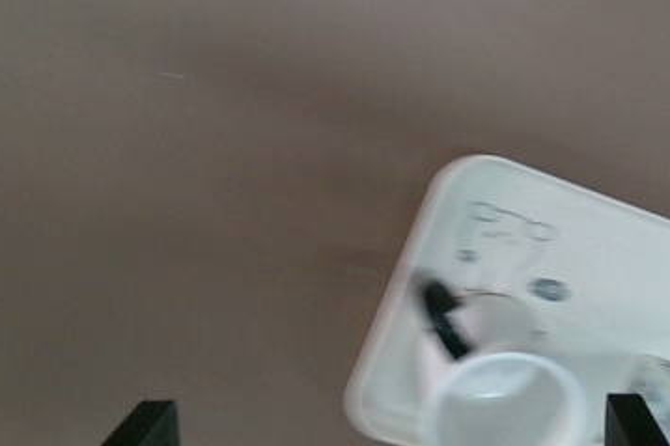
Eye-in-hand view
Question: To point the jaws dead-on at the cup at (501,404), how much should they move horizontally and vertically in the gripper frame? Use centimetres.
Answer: right 4.9 centimeters, down 14.2 centimeters

